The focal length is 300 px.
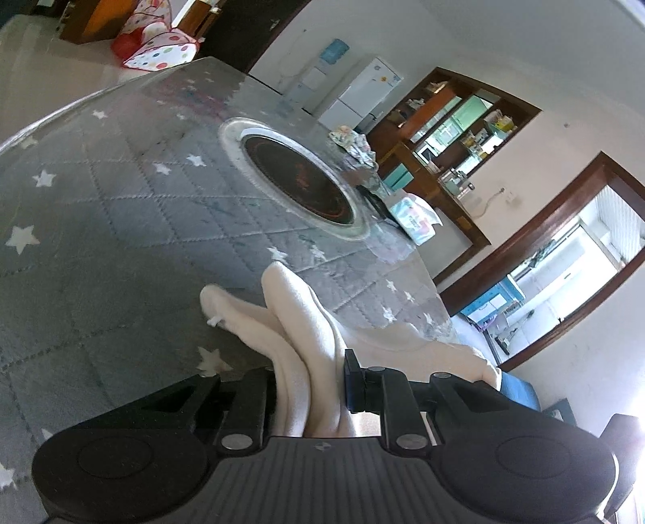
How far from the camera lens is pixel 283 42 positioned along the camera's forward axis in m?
3.08

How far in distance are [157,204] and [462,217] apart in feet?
6.59

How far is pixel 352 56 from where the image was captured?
3258 mm

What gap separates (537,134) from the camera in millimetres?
1892

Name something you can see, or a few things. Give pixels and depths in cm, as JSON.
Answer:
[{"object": "cream garment", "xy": [297, 322], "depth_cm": 12.3}, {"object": "table", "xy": [121, 226], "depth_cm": 18.1}]

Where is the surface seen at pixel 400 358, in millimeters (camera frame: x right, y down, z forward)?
(55, 54, 207)

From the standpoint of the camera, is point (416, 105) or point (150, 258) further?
point (416, 105)

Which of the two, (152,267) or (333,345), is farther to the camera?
(152,267)

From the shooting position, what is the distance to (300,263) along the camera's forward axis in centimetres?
31.1

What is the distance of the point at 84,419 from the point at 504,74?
400.3cm

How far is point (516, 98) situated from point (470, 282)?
81.34 inches

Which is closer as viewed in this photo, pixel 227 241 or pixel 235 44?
pixel 227 241

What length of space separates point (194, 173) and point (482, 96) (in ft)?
13.25

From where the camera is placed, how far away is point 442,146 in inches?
144.74

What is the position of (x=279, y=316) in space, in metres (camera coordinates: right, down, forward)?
(-0.019, 0.014, 0.125)

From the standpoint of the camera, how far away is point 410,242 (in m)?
0.67

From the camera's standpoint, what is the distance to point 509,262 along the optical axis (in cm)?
201.6

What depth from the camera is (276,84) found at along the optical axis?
3500 mm
